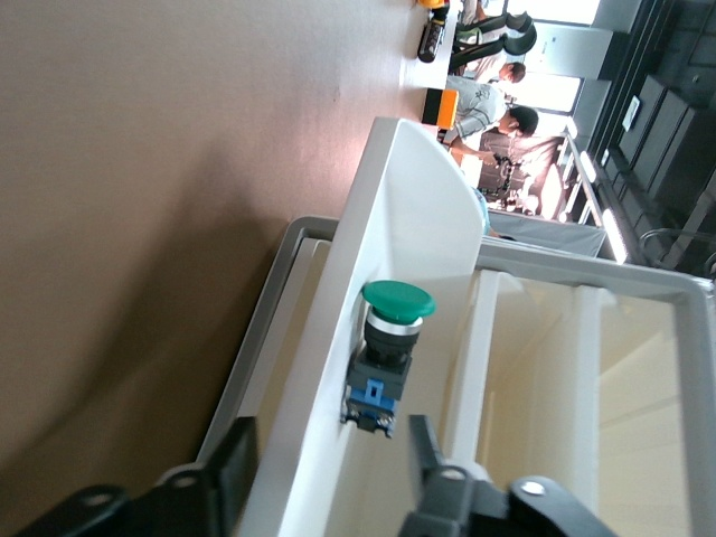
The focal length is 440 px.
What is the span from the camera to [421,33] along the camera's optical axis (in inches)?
29.29

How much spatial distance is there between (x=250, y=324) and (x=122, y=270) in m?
0.127

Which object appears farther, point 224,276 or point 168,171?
point 224,276

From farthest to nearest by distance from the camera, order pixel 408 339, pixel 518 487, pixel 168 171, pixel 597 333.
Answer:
1. pixel 597 333
2. pixel 408 339
3. pixel 168 171
4. pixel 518 487

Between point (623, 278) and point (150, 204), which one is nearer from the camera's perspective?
point (150, 204)

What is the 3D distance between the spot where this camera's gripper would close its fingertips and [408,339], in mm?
64

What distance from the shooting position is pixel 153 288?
194mm

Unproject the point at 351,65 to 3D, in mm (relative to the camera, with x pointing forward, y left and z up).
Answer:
(405, 9, 195)

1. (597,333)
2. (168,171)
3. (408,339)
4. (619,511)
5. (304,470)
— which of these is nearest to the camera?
(304,470)

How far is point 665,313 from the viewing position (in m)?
0.296

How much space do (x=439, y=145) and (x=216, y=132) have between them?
0.112m

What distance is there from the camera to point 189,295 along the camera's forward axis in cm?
22.2

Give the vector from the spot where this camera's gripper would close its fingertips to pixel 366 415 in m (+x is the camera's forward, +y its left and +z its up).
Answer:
(0.061, -0.013, -0.012)

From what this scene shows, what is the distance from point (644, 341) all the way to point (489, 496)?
27.1cm

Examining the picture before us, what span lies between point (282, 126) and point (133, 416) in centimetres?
19.4

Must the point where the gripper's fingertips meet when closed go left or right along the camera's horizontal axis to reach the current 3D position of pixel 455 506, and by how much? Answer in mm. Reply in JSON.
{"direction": "right", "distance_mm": 32}

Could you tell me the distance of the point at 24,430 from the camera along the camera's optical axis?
144mm

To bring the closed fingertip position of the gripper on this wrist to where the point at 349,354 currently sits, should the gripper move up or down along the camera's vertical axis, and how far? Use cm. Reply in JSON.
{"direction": "up", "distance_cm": 2.4}

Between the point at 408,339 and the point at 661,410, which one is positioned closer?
the point at 408,339

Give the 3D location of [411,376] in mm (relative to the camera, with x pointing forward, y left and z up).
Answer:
(307, -35, -73)

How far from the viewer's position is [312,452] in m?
0.177

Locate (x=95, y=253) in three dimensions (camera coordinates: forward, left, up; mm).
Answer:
(158, 98, 7)

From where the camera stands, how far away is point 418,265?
29.2 cm

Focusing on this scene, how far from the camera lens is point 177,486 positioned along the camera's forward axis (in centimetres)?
11.1

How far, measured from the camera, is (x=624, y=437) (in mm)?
318

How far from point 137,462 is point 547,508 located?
189 mm
